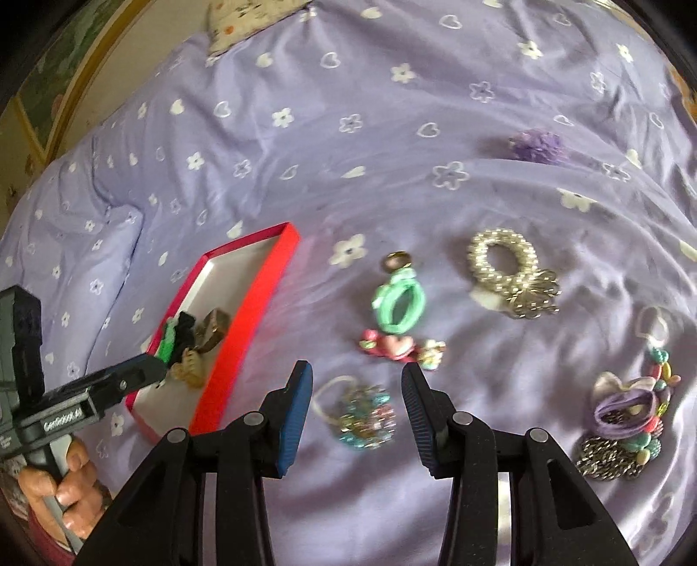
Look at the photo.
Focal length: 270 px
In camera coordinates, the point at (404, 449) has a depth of 0.13 meters.
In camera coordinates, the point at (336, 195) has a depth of 0.34 meters.
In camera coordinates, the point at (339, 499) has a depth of 0.12 meters.
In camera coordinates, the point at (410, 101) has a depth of 0.36 meters.
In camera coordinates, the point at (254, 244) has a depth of 0.35 meters.
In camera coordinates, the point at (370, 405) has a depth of 0.16 meters.
